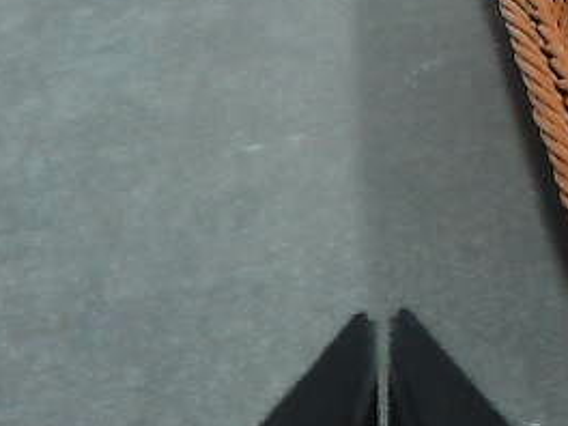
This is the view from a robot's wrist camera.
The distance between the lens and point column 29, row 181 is 39.4 centimeters.
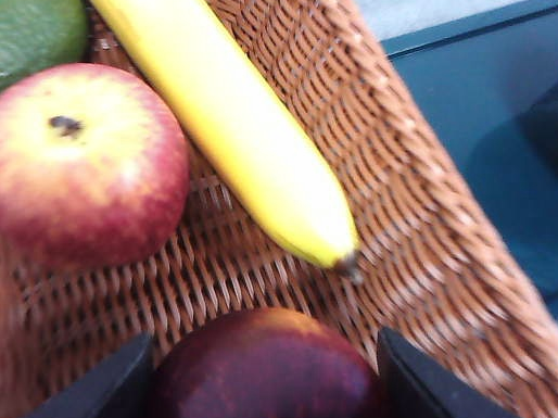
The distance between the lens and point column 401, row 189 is 18.4 centimeters.
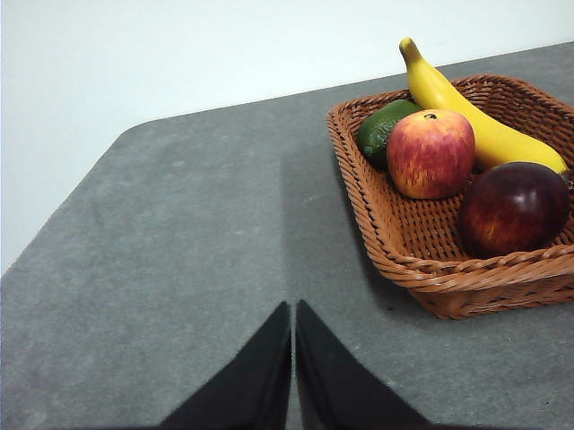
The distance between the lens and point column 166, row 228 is 40.1 centimeters.
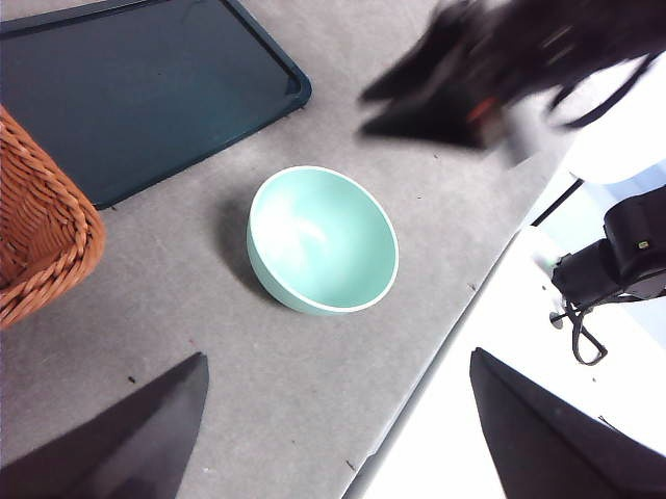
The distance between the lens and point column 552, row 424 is 8.3 centimeters.
